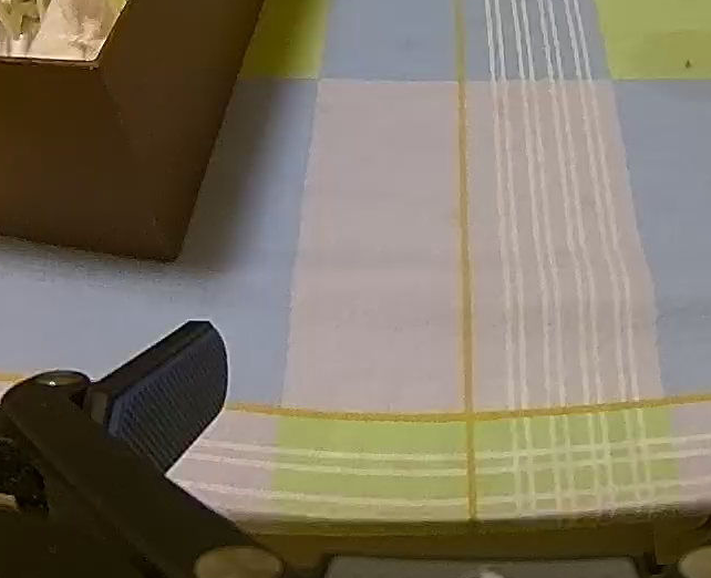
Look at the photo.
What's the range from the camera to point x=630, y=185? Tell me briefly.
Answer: Somewhere near 13.5 inches.
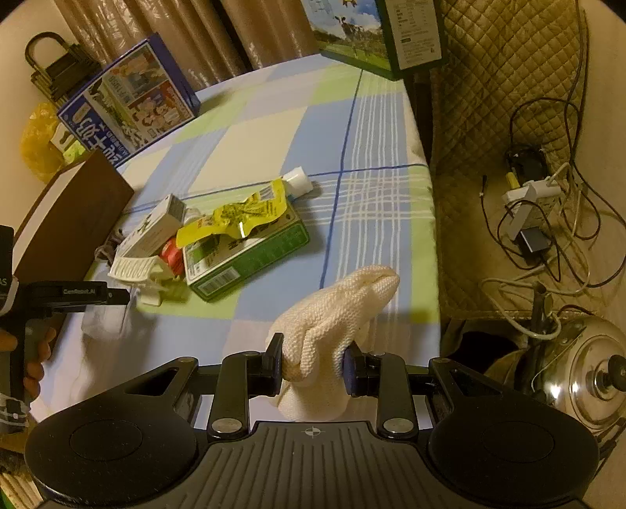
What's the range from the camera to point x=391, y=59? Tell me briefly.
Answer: Somewhere near 13.4 inches.
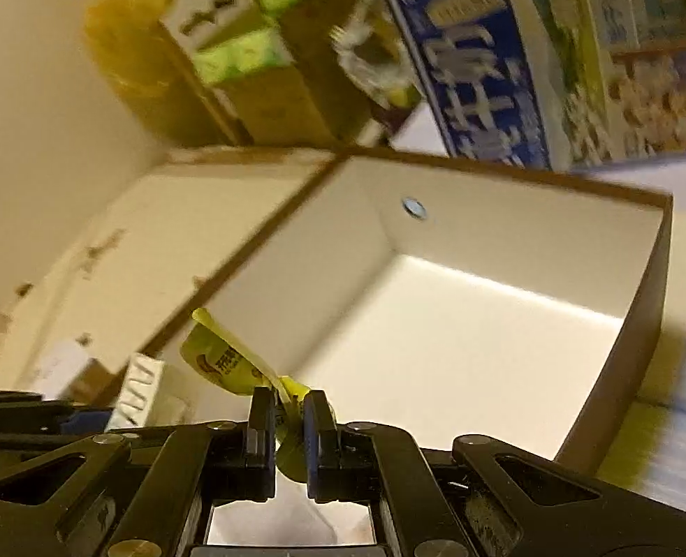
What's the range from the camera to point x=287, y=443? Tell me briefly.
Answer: Somewhere near 4.7 inches.
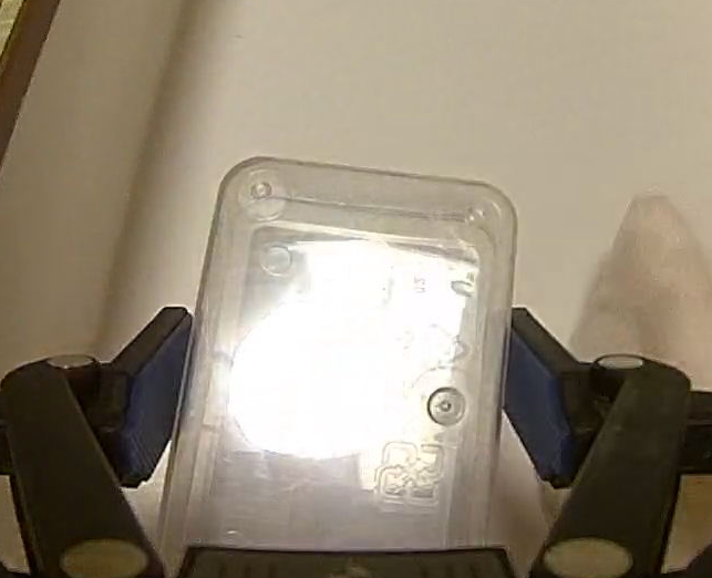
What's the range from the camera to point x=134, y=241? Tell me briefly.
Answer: Somewhere near 9.5 inches.
